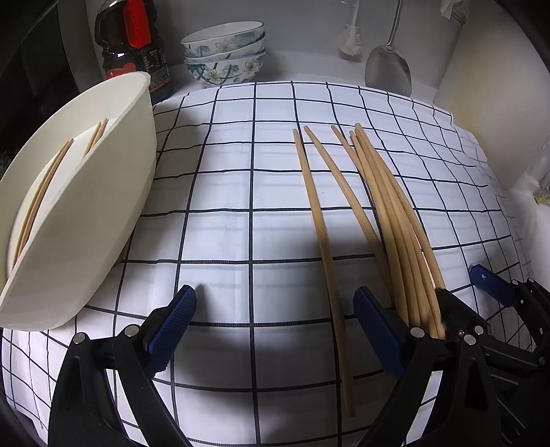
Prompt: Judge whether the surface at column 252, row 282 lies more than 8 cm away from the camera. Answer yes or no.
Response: Yes

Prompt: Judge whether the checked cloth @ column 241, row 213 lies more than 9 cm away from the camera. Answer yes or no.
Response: Yes

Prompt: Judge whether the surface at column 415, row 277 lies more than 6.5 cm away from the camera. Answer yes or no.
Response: Yes

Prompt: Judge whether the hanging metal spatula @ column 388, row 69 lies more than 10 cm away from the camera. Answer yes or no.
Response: Yes

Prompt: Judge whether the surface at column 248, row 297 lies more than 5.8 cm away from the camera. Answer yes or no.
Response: Yes

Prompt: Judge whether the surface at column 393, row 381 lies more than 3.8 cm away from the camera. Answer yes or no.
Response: Yes

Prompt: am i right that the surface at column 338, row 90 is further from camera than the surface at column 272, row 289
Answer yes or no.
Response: Yes

